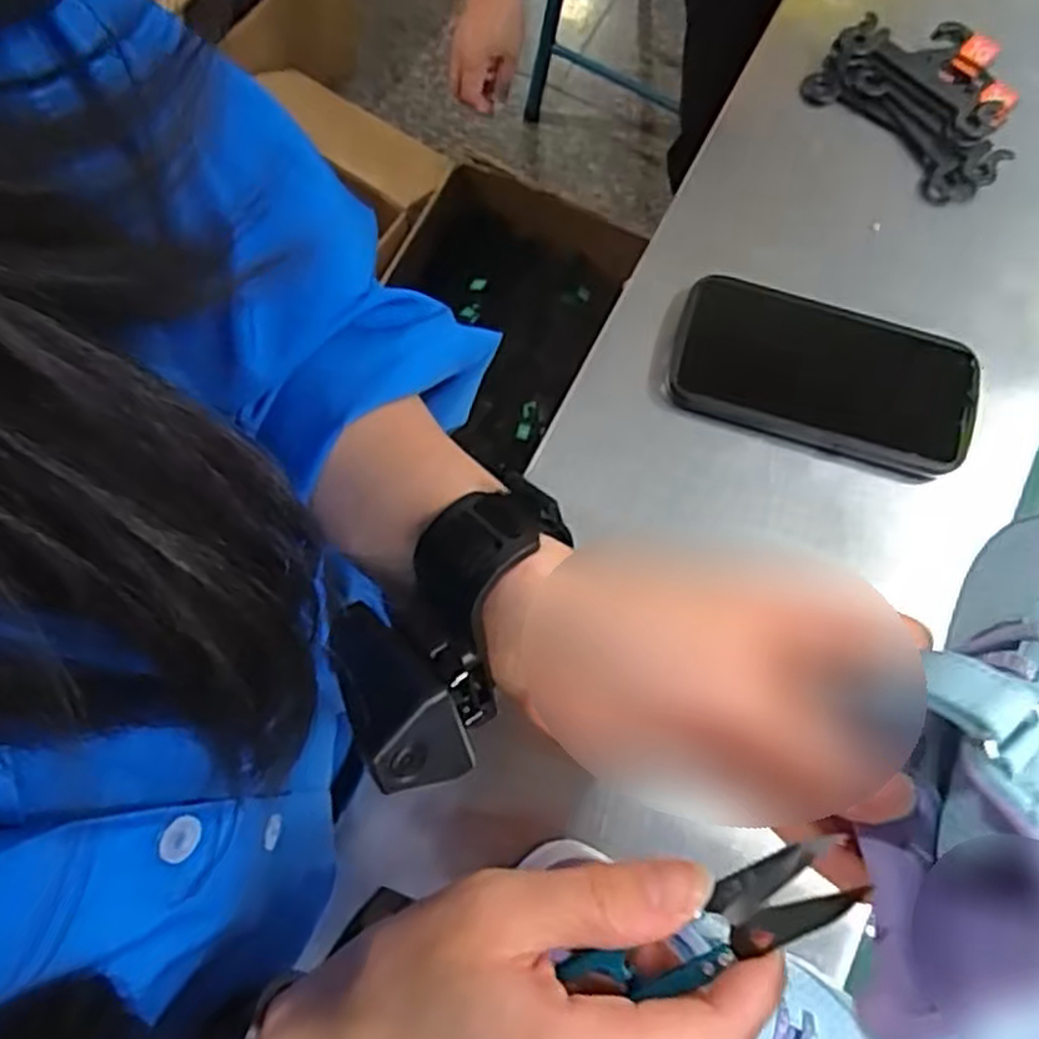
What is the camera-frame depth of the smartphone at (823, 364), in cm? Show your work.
Edge pixels: (676, 330), (976, 420)
Real span across the line of sight ≈ 17.2 cm
Span in pixels = √((976 - 676)² + (420 - 330)²) = 313 px
Focal length ≈ 850 px
Distance = focal length × real span / span in pixels = 850 × 17.2 / 313 = 46.7 cm
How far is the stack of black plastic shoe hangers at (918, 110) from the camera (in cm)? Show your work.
Edge pixels: (849, 26), (1011, 159)
Real span across the line of sight ≈ 12.7 cm
Span in pixels = √((1011 - 849)² + (159 - 26)²) = 210 px
Distance = focal length × real span / span in pixels = 850 × 12.7 / 210 = 51.4 cm
